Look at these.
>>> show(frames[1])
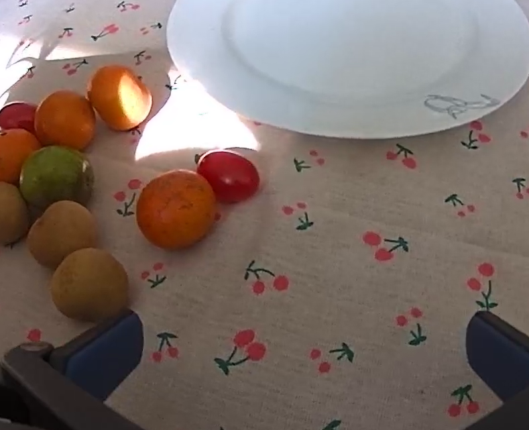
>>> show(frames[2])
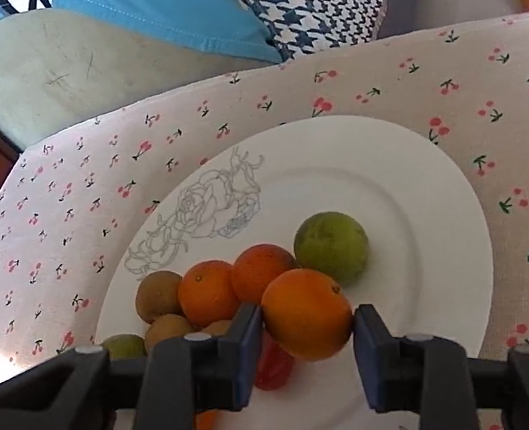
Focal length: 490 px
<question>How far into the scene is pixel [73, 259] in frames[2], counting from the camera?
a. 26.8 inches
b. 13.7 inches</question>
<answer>b</answer>
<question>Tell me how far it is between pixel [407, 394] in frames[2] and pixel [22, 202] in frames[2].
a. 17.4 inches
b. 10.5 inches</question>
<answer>a</answer>
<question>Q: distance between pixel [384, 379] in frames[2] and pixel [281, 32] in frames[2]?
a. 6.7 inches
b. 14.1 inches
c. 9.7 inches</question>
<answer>b</answer>
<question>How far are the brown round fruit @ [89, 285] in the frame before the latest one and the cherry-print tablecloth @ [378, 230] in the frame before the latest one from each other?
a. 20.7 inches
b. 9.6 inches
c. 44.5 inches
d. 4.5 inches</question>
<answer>d</answer>
